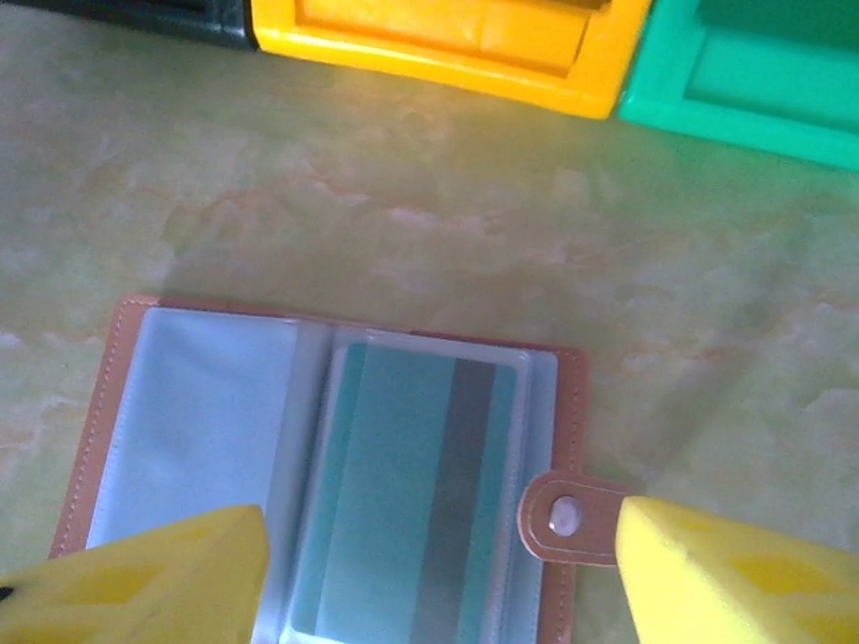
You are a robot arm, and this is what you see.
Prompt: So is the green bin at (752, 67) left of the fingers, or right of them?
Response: Right.

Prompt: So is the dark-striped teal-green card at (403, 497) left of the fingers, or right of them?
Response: Left.

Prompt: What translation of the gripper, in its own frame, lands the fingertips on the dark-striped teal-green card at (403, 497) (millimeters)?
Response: Left by 11 mm / down by 39 mm / forward by 49 mm.

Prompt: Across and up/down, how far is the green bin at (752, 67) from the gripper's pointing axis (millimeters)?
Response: Right by 88 mm / up by 76 mm.

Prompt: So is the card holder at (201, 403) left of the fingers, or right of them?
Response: Left.

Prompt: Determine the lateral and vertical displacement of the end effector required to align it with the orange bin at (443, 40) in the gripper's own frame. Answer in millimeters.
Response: Right by 1 mm / up by 84 mm.

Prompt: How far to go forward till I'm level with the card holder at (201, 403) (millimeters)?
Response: ~69 mm.

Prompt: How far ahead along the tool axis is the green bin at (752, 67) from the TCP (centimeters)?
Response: ~9.3 cm.

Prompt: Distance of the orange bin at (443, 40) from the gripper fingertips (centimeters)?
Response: ~14.2 cm.

